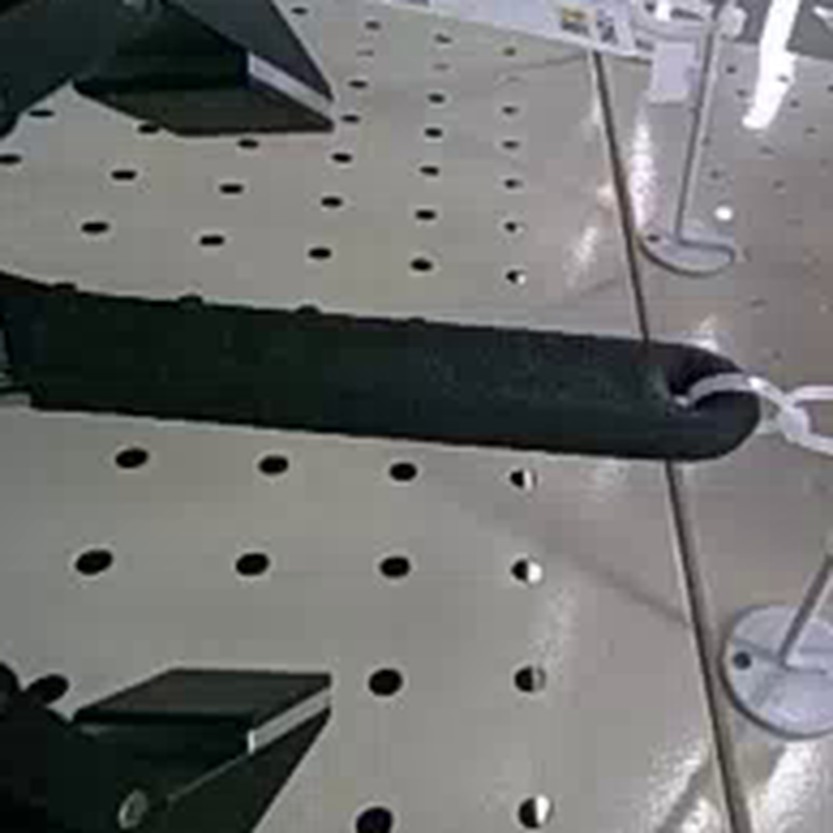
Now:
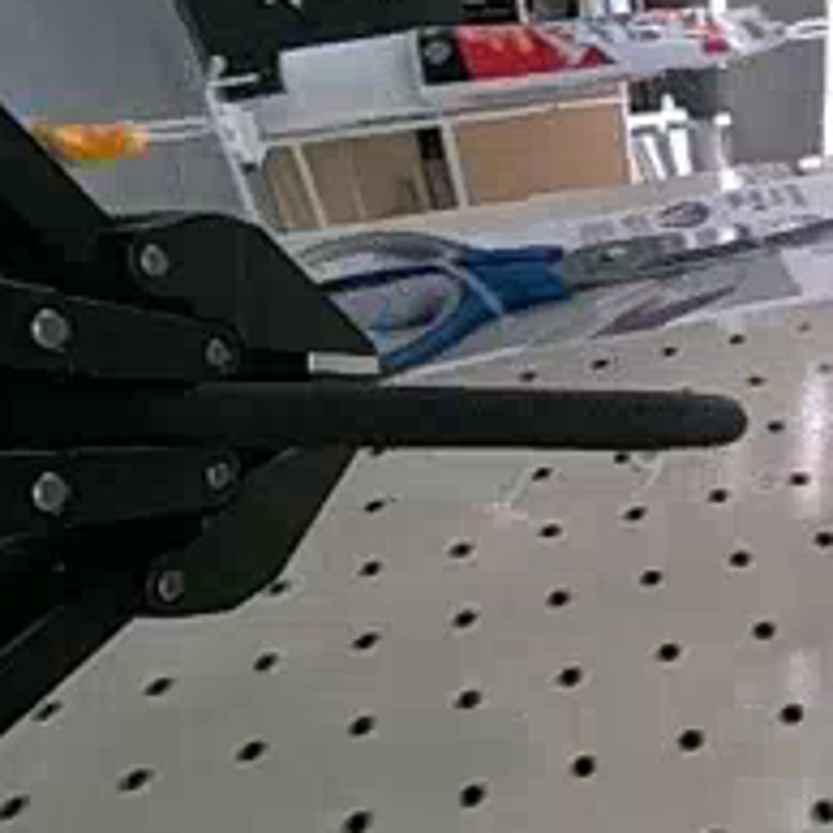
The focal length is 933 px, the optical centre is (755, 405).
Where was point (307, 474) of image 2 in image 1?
on the gripper
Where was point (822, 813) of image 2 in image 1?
[257, 572]
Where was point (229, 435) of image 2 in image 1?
on the gripper
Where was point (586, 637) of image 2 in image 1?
hidden
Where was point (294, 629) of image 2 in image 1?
out of view
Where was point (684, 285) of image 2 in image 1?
out of view
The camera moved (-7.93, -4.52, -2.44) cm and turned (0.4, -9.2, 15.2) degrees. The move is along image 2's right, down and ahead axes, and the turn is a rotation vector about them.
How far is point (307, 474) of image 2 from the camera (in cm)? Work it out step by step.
In image 1: it moves with the camera, so can't triangulate
Estimated depth ≈ 12.4 cm
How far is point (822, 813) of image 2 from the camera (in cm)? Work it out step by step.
In image 1: (257, 572)
Lens distortion: small
With the camera's turn undone = (257, 572) rotated by (-0.4, 9.2, -15.2) degrees = (490, 666)
Parallax in x = 490 - 822 = -332 px
Pixels from centre = 490 - 755 = -265 px
Depth = (focal length × move right - pixels from centre × move ahead) / parallax = (933 × (-7.93) - (-265) × (-2.44)) / (-332) = (-7398.69 - 646.6) / (-332) = -8045.29 / (-332) = 24.2 cm
